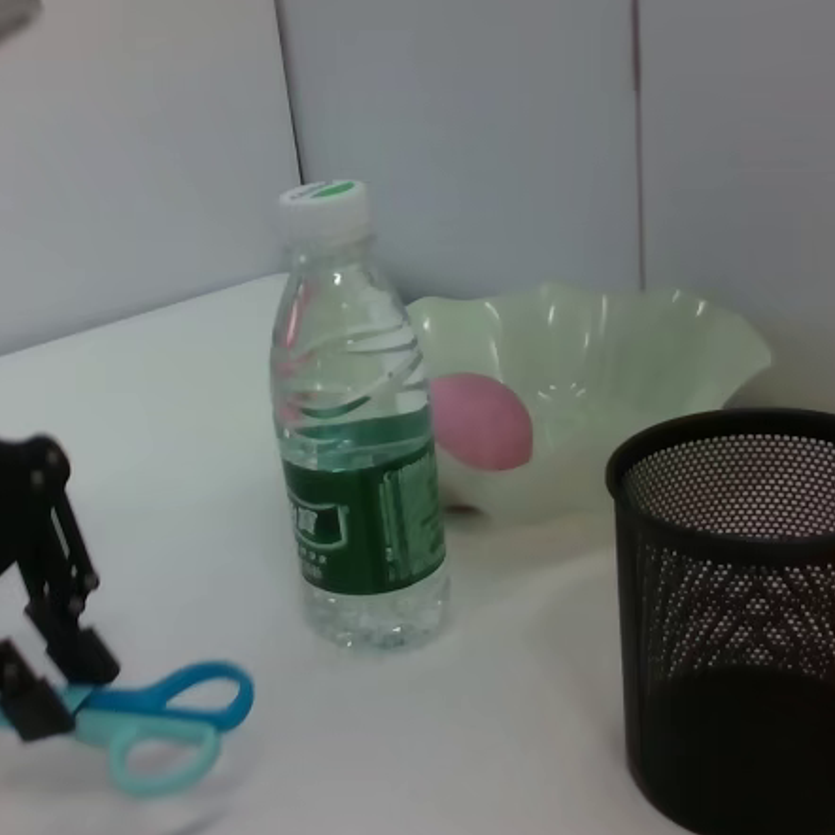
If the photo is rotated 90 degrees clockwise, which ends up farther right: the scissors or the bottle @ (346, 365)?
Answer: The bottle
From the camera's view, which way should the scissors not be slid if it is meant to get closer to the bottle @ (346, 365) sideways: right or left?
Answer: Left
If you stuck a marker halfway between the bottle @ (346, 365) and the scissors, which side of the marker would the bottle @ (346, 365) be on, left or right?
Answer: Right
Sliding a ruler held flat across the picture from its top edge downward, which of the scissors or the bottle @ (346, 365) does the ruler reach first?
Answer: The bottle
